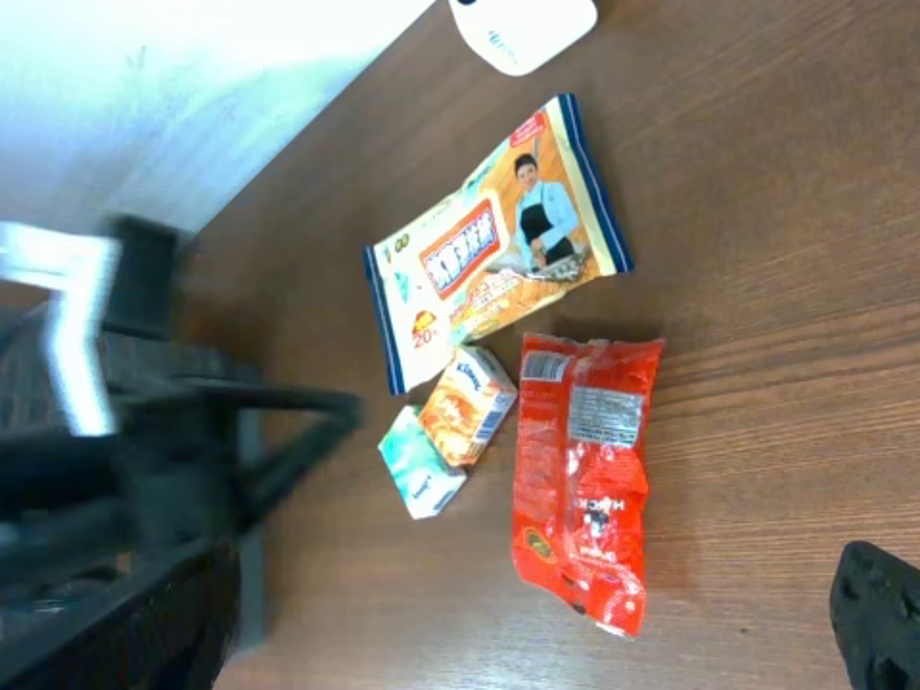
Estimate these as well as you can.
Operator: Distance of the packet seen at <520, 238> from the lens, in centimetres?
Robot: It's 41.8 cm away.
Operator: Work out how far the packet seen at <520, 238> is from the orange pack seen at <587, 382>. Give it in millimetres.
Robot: My estimate is 114 mm.
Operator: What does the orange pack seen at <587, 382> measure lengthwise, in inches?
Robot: Around 6.4 in long.
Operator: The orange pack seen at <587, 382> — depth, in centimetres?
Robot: Its depth is about 36.7 cm.
